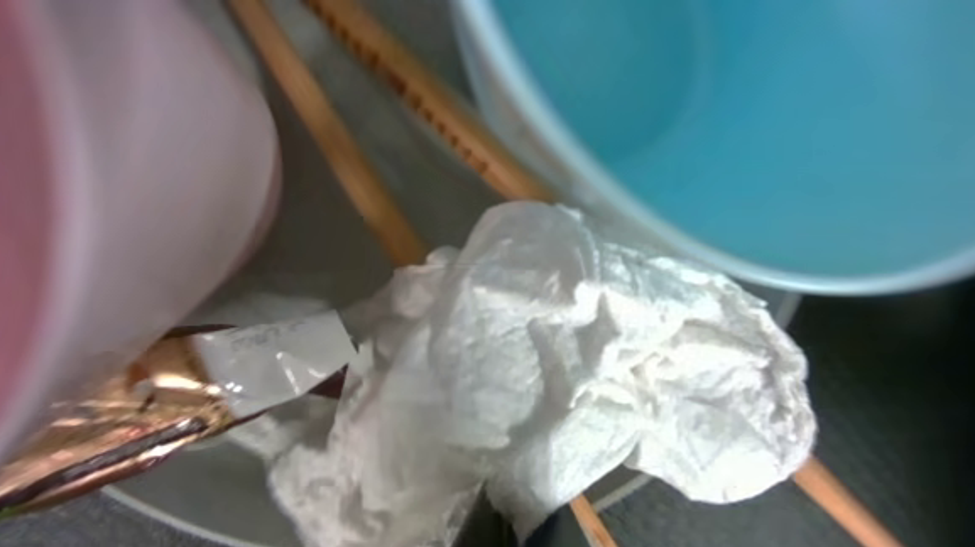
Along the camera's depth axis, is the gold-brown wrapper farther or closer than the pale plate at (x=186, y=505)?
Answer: closer
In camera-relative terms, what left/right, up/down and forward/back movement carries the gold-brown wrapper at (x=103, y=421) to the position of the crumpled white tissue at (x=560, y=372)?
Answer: right 3.0 in / up 0.3 in / forward 0.0 in
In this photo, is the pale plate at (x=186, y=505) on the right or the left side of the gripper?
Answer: left
